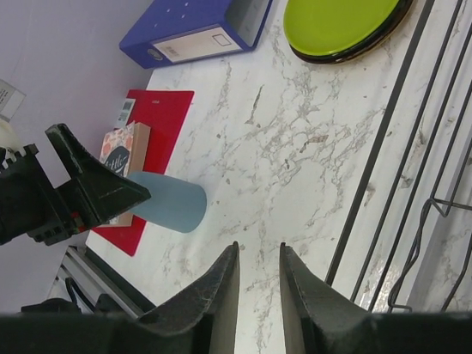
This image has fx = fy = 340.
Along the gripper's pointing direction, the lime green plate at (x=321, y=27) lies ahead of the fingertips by 36cm.
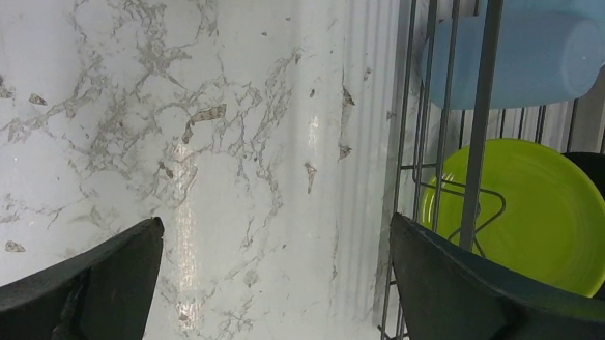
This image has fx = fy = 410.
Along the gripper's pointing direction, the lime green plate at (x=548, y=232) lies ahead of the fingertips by 8cm.
